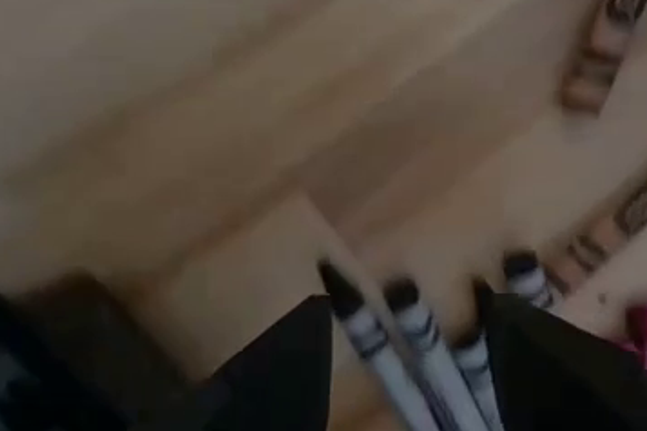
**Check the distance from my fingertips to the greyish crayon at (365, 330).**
Approximately 1.2in.

